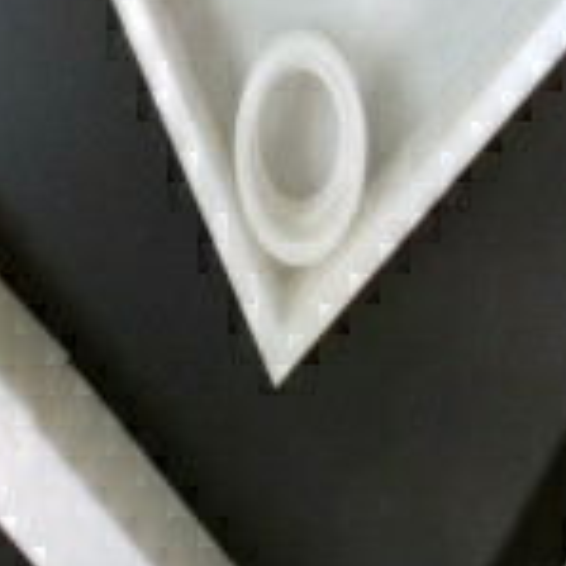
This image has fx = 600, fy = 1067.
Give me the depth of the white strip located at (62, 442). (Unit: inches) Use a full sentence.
Measured from the camera, the white strip located at (62, 442) is 6.6 in away.
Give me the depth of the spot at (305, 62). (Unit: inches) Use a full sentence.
Measured from the camera, the spot at (305, 62) is 6.0 in away.
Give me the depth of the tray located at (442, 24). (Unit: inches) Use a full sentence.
Measured from the camera, the tray located at (442, 24) is 6.9 in away.
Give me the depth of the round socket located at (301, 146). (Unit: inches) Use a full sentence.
Measured from the camera, the round socket located at (301, 146) is 7.0 in away.
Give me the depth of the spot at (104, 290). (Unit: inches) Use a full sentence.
Measured from the camera, the spot at (104, 290) is 7.3 in away.
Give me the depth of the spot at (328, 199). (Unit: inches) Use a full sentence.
Measured from the camera, the spot at (328, 199) is 6.6 in away.
